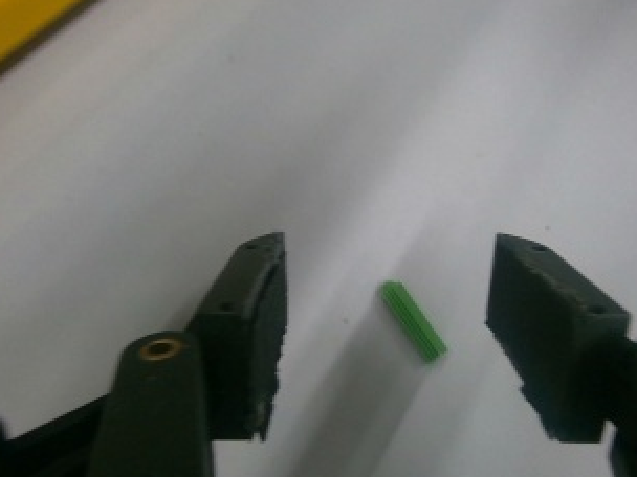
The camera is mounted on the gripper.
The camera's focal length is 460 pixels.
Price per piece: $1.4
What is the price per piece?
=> $1.4
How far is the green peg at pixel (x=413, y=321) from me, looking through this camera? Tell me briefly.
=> Around 13.2 centimetres.
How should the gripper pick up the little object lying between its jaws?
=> Pinch it gently across its narrow sides
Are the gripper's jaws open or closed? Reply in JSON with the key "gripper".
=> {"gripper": "open"}
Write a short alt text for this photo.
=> Robot gripper above a small green stick
